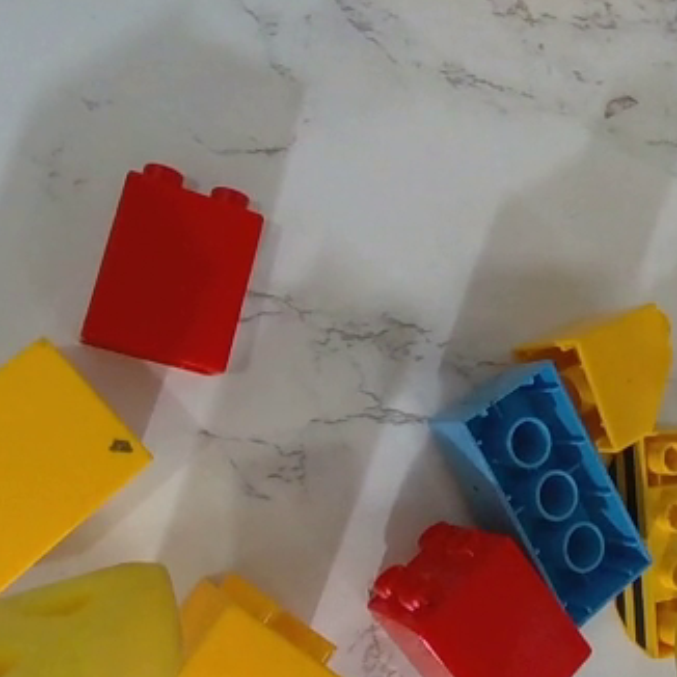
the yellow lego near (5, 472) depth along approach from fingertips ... 5 cm
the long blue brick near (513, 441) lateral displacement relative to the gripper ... 2 cm right
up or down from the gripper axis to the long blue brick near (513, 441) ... down
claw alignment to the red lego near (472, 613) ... 1 cm right, then 7 cm down
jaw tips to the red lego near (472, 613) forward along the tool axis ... 6 cm
